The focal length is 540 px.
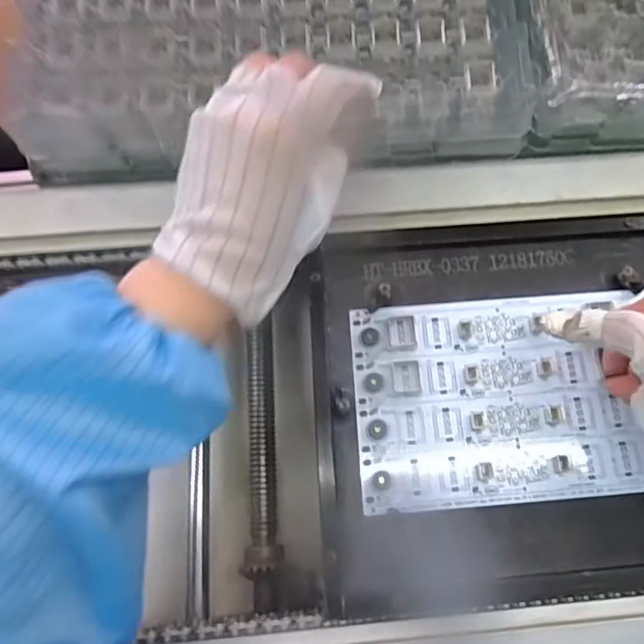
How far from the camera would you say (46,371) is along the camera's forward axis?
23.1cm

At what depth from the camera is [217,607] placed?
402 mm

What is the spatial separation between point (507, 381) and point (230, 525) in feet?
0.798

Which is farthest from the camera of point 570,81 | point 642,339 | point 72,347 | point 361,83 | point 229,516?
point 229,516

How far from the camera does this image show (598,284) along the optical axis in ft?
1.143

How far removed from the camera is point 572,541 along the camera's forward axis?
30.4cm

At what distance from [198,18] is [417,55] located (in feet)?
0.487

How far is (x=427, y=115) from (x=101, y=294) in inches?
9.46

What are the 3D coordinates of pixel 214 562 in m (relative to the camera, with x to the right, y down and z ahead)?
(-0.078, 0.181, 0.411)

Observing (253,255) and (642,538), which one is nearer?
(253,255)

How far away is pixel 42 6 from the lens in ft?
1.299

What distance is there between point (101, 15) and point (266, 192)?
230 millimetres

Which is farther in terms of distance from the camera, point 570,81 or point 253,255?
point 570,81

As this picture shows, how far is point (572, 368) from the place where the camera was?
33.4 cm

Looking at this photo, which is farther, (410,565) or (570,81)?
(570,81)

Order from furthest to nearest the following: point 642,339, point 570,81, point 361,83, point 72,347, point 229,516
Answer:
point 229,516, point 570,81, point 361,83, point 642,339, point 72,347

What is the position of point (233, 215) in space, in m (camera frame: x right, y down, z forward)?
(-0.039, -0.048, 0.260)

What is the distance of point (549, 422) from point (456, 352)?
2.86 inches

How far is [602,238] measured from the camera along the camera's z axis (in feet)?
1.185

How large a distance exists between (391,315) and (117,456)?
7.34 inches

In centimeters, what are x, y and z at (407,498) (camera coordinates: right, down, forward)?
(5.2, 10.7, 31.8)

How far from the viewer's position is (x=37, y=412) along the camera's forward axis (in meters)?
0.230

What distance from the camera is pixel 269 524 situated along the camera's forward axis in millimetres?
391
